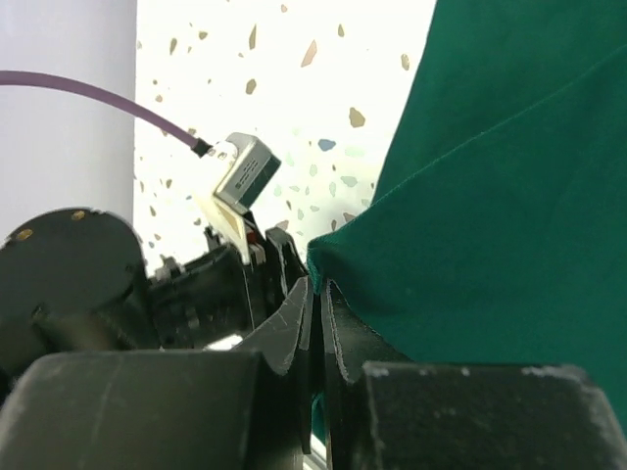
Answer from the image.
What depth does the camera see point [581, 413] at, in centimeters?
3.1 cm.
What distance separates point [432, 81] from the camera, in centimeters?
26.6 cm.
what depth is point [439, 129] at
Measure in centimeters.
26.9 cm.
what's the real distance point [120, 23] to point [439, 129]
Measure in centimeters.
46.7 cm.
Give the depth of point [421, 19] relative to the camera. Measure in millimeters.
272 mm.
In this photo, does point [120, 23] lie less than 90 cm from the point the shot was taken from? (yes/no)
Yes.
